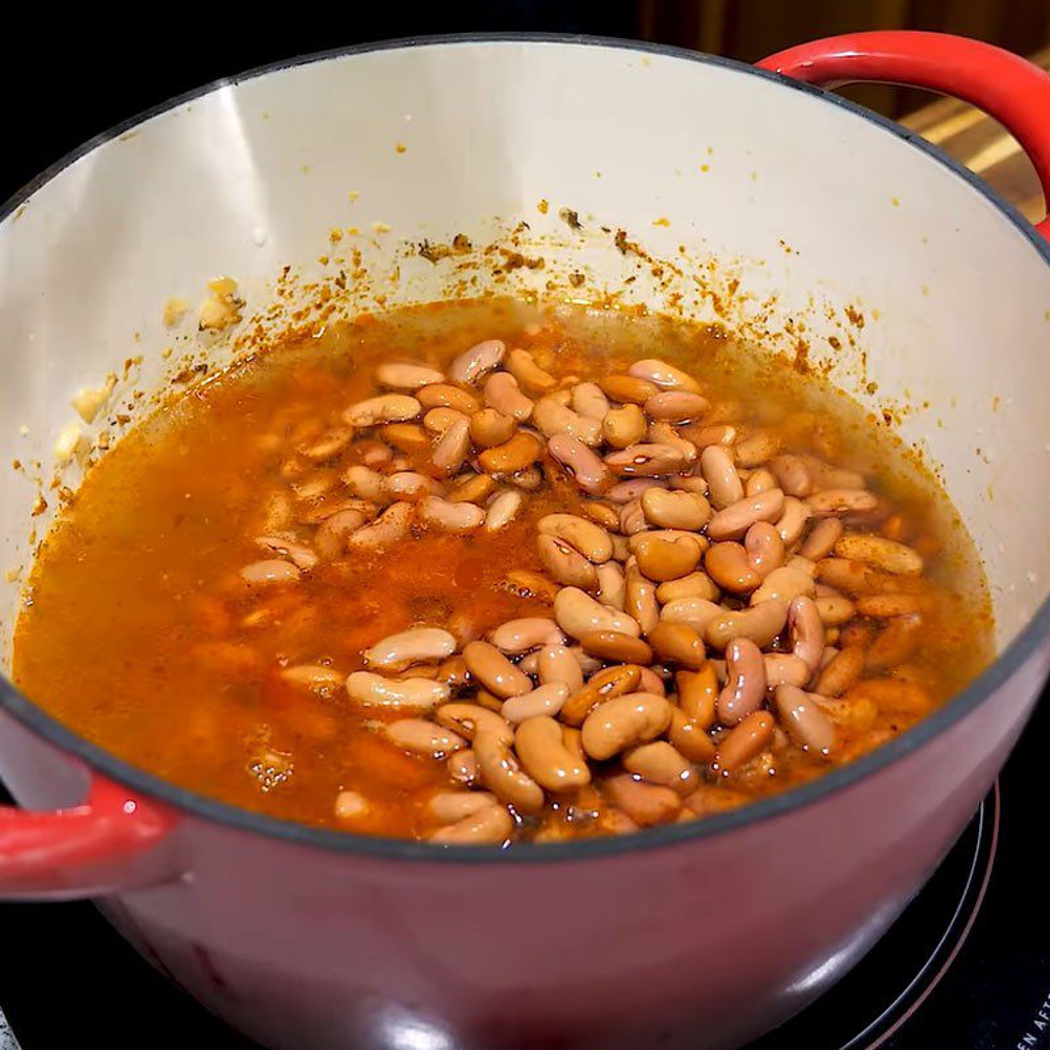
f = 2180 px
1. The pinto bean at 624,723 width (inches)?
In reality, the pinto bean at 624,723 is 0.4 inches wide.
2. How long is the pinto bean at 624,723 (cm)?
The real-world length of the pinto bean at 624,723 comes to approximately 1.7 centimetres.
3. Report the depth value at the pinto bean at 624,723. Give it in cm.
Along the camera's viewing axis, the pinto bean at 624,723 is 38.9 centimetres out.
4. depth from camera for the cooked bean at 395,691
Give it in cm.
Along the camera's viewing axis, the cooked bean at 395,691 is 41.2 centimetres out.
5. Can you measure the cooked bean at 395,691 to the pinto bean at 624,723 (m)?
Between the cooked bean at 395,691 and the pinto bean at 624,723, the distance is 0.048 metres.
